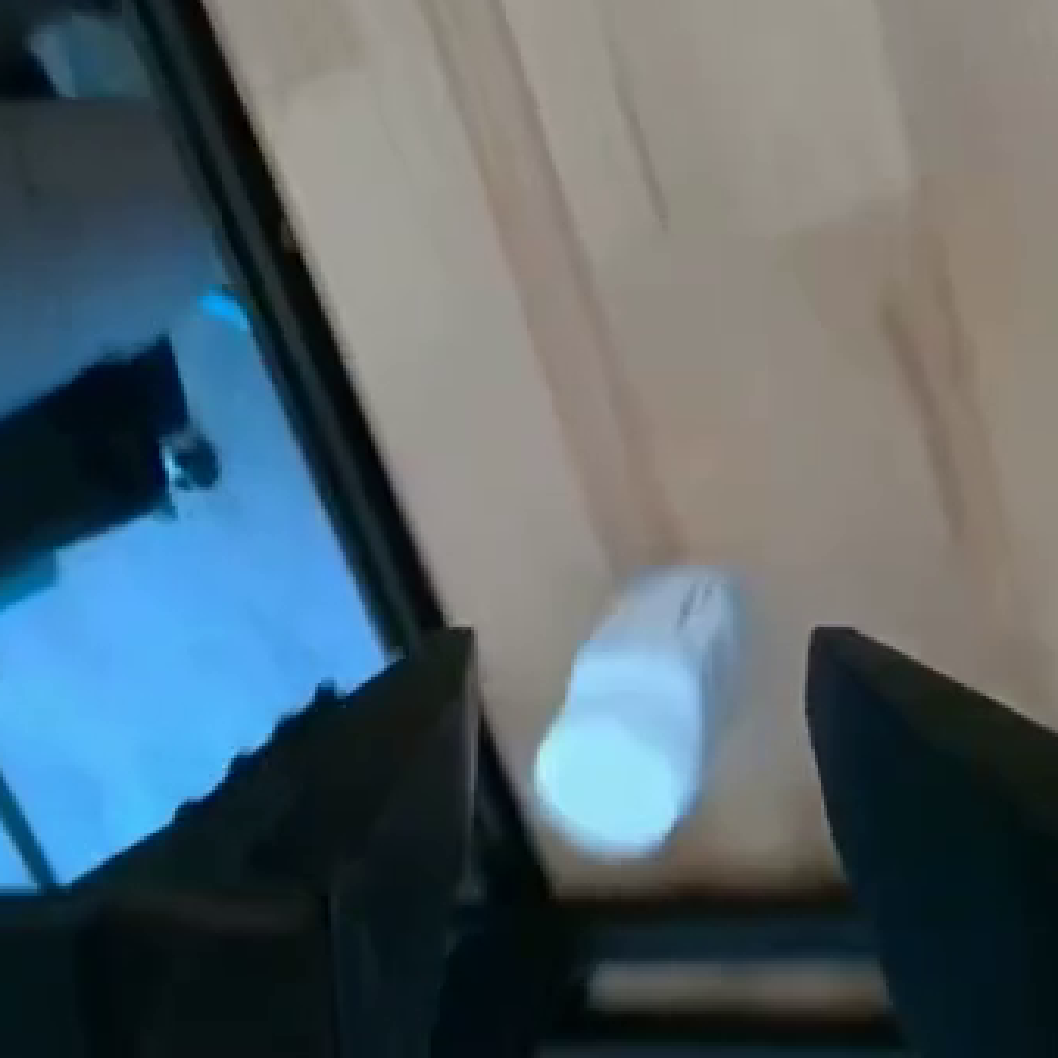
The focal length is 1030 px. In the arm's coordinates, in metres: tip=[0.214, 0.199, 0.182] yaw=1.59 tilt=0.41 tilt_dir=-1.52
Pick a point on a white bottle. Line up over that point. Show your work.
White bottle: pixel (635, 725)
Going straight down, the gripper lands at: (900, 321)
Offset right in the picture ≈ -0.043 m
Offset up in the picture ≈ -0.088 m
Picture right, in the arm's axes = (cos(yaw), sin(yaw)) = (cos(1.59), sin(1.59)) = (-0.019, 1.000)
Picture up, in the arm's axes = (-sin(yaw), cos(yaw)) = (-1.000, -0.019)
Move = offset right * picture right + offset up * picture up = -0.043 * (-0.019, 1.000) + (-0.088) * (-1.000, -0.019) = (0.089, -0.041) m
Target = tip + move = (0.214, 0.199) + (0.089, -0.041) = (0.303, 0.158) m
Length of the move = sqrt(0.089^2 + (-0.041)^2) = 0.098 m
Already lined up (within 0.02 m)? 0.098 >= 0.02, so no
